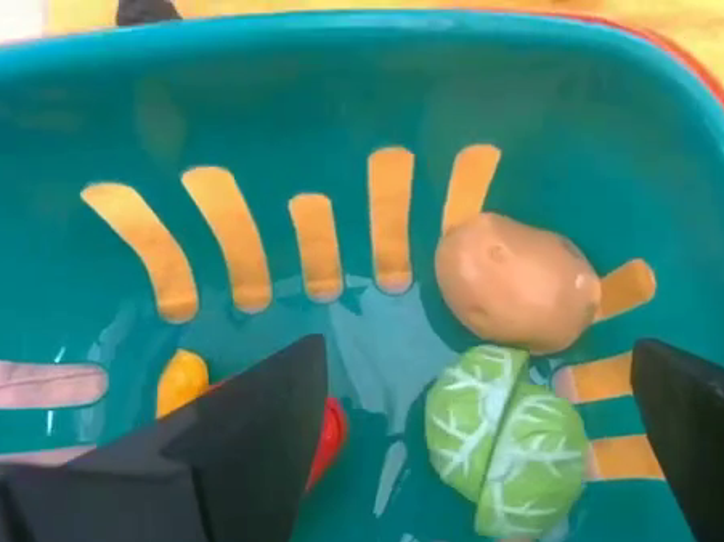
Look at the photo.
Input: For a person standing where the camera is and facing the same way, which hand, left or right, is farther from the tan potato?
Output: left
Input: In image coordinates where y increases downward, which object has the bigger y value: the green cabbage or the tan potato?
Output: the green cabbage
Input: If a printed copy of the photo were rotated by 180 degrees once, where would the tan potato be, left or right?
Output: left
